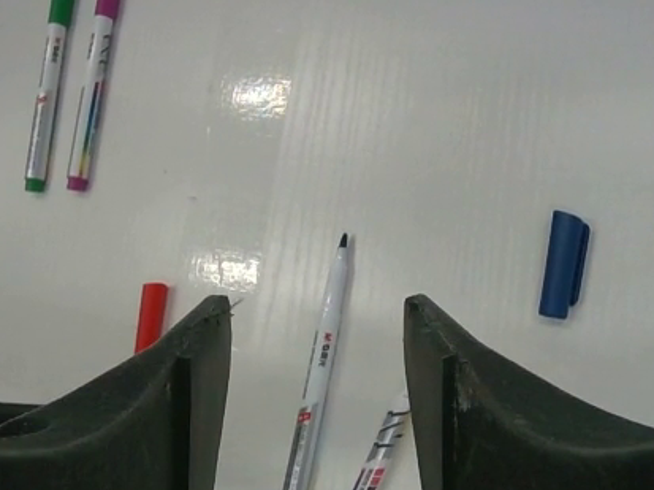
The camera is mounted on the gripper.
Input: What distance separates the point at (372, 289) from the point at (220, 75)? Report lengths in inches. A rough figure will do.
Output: They're about 5 inches apart.
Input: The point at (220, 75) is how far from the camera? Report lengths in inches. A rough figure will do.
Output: Approximately 13 inches.
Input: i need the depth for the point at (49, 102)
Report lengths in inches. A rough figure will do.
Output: 14 inches.
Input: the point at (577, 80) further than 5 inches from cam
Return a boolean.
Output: true
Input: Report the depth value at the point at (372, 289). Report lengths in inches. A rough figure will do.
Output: Somewhere near 11 inches.
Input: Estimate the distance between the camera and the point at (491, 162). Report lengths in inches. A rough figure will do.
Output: Roughly 10 inches.
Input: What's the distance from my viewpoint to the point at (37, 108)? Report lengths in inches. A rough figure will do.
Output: That's 14 inches.
